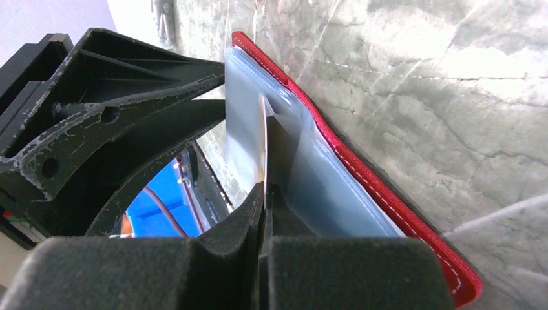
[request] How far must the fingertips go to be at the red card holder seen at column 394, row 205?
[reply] ~7.4 centimetres
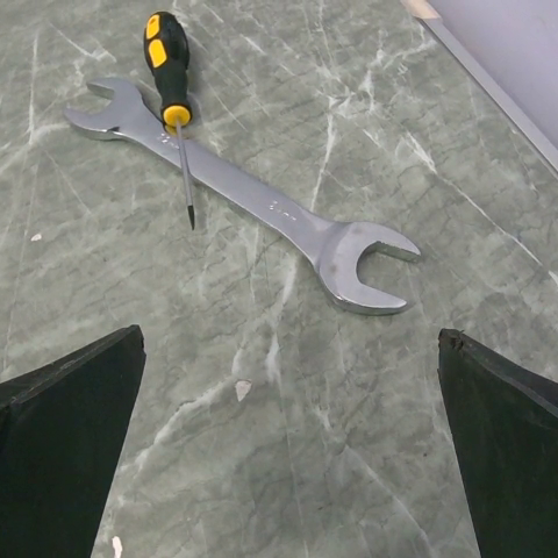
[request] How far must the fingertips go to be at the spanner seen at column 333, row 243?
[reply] ~10.2 centimetres
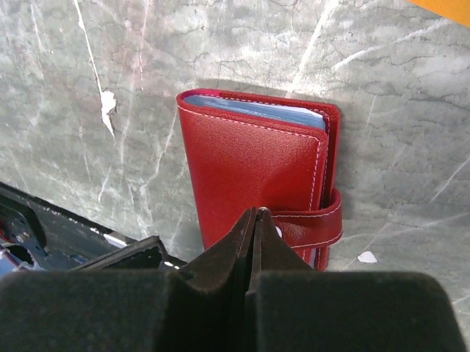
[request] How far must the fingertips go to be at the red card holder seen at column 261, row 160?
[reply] ~2.6 centimetres
